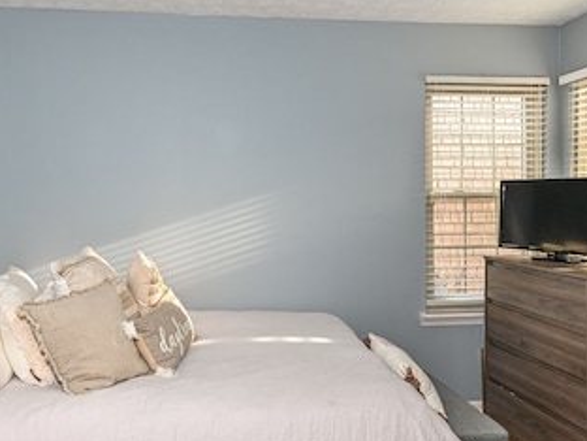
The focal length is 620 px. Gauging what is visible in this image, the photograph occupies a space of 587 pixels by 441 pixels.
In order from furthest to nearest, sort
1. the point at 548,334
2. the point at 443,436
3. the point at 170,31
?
the point at 170,31, the point at 548,334, the point at 443,436

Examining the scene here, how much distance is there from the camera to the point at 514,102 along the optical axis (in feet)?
13.8

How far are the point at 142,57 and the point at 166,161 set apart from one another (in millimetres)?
662

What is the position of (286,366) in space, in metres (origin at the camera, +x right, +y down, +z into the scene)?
(-0.03, 0.60, 2.55)

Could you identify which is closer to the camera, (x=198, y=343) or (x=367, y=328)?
(x=198, y=343)

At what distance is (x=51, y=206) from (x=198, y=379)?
1.96 meters

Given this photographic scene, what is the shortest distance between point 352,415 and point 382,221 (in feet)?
6.89

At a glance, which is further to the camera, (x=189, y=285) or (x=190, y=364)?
(x=189, y=285)

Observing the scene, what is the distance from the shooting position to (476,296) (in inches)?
165

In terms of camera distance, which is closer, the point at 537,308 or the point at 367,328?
the point at 537,308

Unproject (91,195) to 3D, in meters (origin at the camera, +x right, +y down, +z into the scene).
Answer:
(-1.26, -0.16, 3.84)

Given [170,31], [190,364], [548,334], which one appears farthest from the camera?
[170,31]

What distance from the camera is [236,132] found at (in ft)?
12.9

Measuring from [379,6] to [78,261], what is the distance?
2.28 meters

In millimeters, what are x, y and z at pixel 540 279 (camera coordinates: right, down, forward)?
(1344, 321, 3335)

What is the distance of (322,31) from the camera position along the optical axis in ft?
13.1

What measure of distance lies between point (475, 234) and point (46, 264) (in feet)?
9.18

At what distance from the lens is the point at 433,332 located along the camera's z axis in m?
4.13

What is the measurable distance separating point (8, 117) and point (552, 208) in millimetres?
3279

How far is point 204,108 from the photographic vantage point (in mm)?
3915

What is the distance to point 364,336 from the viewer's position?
4039mm

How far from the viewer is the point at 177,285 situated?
3.87m

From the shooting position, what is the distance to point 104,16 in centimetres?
382
